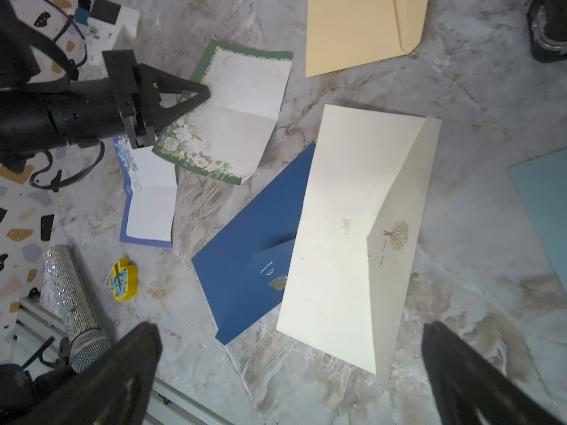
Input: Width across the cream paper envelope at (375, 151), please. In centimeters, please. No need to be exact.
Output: 11
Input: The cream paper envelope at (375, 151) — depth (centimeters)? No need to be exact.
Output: 26
